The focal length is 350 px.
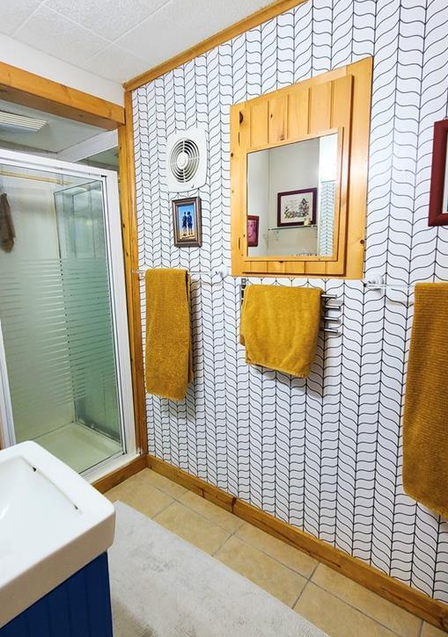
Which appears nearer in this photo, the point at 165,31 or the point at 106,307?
the point at 165,31

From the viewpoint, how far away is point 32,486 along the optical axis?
37.1 inches

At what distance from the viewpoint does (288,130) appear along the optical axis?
1.43 metres

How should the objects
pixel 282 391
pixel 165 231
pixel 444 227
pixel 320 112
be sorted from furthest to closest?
pixel 165 231
pixel 282 391
pixel 320 112
pixel 444 227

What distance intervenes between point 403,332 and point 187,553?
1369 mm

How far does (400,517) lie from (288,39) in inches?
74.8

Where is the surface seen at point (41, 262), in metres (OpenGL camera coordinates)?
(-0.98, 0.30, -1.91)

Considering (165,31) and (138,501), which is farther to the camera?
(138,501)

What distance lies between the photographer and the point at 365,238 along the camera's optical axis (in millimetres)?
1309

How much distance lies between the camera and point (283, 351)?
1.47m

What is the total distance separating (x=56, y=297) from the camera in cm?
197

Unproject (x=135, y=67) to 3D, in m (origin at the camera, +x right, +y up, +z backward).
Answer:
(-0.45, 1.27, -1.80)

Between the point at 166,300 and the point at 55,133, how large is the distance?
155 cm

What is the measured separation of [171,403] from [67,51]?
1.85 metres

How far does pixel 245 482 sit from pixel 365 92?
179cm

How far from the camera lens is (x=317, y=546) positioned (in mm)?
1599

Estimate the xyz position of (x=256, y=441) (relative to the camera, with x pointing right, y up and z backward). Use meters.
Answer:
(0.16, -0.61, -1.75)

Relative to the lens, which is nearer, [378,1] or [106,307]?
[378,1]

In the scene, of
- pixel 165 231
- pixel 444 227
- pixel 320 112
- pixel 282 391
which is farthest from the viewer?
pixel 165 231

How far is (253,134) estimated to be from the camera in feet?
5.02

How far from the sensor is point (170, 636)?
127 centimetres

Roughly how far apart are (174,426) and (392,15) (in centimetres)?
207

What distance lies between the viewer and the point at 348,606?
1386 millimetres
